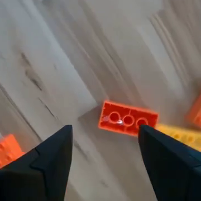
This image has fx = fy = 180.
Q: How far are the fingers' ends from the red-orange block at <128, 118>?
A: 10.7 centimeters.
